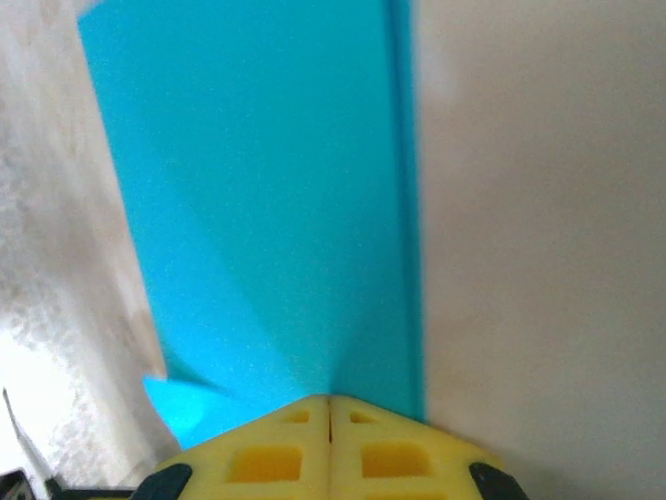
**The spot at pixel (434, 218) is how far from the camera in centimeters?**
About 6.6 cm.

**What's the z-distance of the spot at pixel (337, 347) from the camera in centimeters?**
About 8.8 cm.

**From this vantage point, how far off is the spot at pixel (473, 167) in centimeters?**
About 6.0 cm.

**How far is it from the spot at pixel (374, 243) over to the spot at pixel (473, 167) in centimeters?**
About 2.2 cm.

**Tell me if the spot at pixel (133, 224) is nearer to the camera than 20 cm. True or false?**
True.

